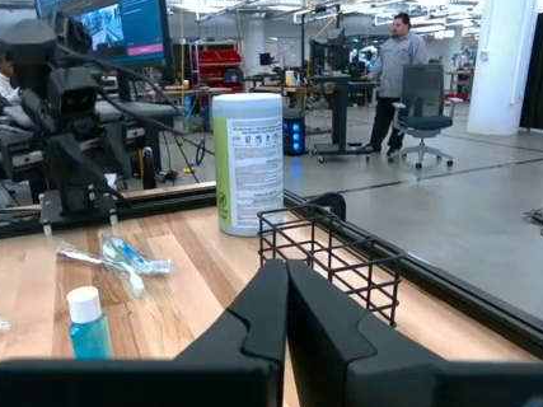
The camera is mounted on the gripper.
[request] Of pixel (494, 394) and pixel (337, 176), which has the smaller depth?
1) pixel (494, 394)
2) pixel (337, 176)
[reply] 1
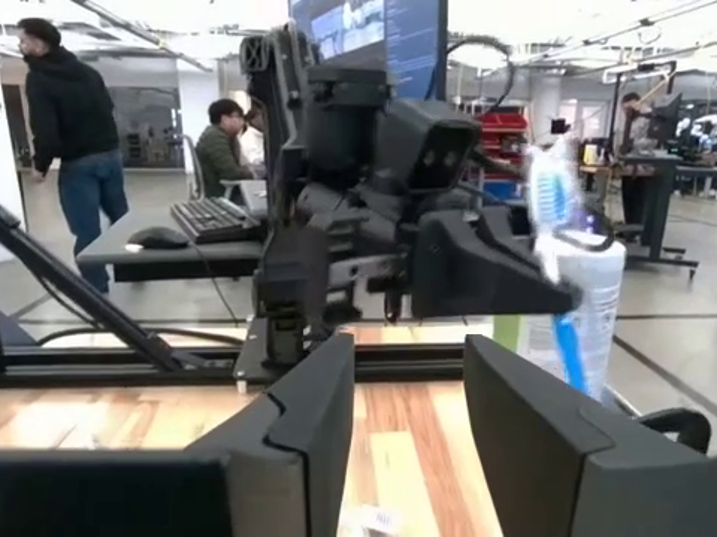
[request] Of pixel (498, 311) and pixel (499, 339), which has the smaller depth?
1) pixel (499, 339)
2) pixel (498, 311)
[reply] 2
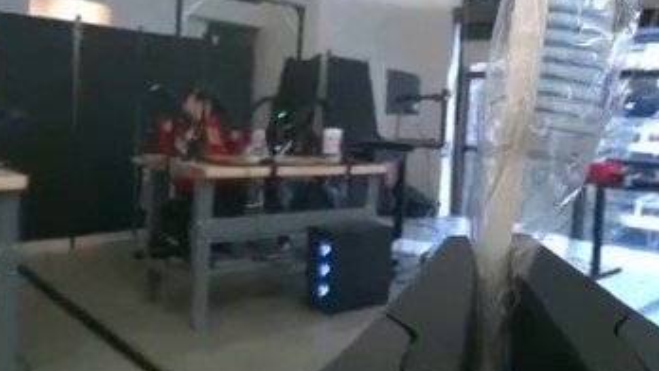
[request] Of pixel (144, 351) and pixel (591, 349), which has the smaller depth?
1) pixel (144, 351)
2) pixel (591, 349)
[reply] 2
